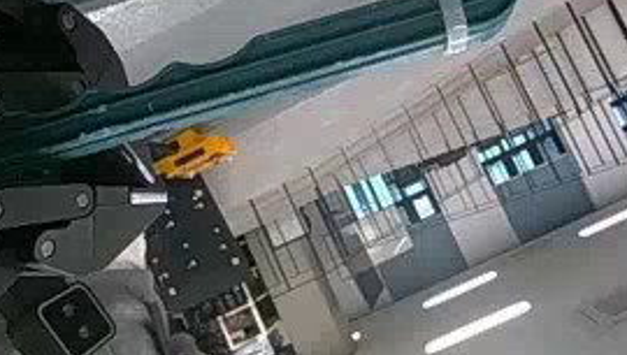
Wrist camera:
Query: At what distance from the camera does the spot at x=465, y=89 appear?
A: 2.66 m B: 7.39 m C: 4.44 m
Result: C
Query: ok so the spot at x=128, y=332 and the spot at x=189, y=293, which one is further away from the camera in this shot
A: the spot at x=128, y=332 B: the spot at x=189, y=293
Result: B
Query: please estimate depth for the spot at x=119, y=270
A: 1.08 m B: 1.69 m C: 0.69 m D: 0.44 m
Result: A
